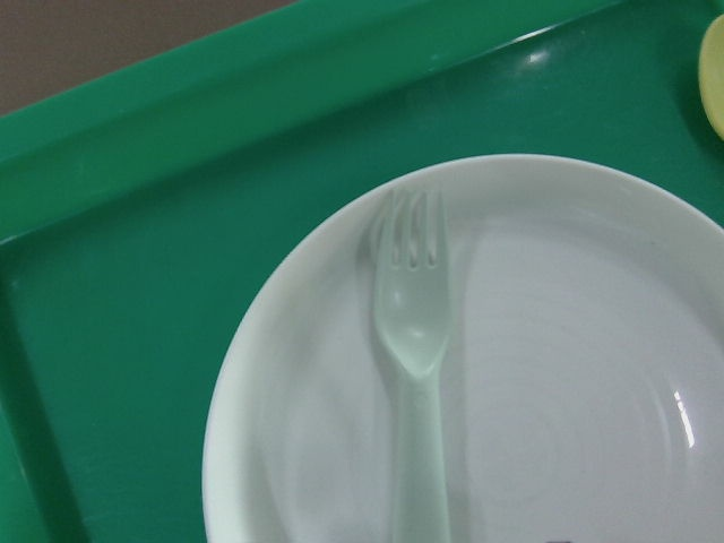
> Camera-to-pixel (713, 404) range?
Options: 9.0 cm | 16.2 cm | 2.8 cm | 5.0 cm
16.2 cm
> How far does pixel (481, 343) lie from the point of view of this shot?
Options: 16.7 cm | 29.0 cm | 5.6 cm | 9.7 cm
16.7 cm
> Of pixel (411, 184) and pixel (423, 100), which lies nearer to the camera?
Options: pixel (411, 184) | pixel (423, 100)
pixel (411, 184)
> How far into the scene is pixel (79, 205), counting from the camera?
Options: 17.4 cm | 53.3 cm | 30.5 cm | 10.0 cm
17.4 cm
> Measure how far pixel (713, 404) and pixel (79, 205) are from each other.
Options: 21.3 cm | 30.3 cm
21.3 cm
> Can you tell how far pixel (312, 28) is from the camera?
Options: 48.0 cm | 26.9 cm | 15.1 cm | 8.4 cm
15.1 cm
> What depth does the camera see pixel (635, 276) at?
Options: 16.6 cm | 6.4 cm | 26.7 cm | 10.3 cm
16.6 cm
